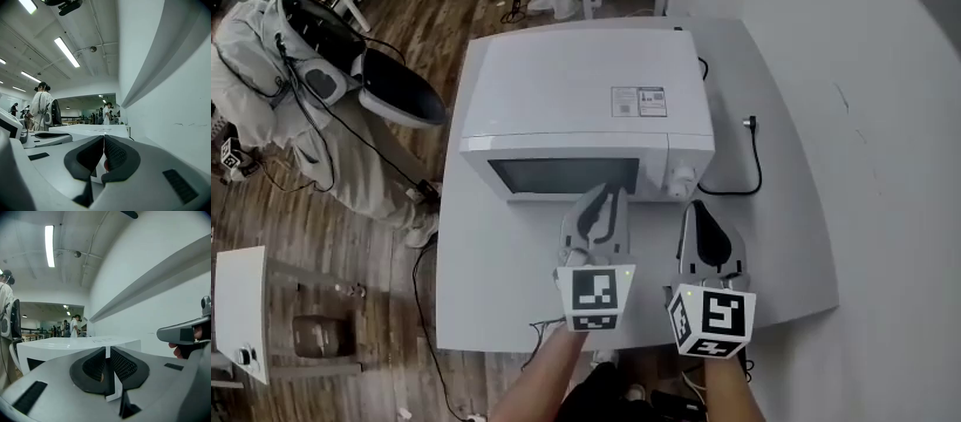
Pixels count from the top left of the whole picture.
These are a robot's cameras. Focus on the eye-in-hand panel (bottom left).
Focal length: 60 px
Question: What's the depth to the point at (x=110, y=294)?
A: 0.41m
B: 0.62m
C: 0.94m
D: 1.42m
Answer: C

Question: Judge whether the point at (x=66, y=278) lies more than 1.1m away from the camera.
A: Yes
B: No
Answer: A

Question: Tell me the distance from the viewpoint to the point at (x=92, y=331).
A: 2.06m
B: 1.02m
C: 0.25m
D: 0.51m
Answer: A

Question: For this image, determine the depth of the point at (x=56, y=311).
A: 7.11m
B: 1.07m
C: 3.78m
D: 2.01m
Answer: C

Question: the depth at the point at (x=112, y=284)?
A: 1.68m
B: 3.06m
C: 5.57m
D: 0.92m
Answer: D

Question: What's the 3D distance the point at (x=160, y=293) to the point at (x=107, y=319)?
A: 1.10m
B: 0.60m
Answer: A

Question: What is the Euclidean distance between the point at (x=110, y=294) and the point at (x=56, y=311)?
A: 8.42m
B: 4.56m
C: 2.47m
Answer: B

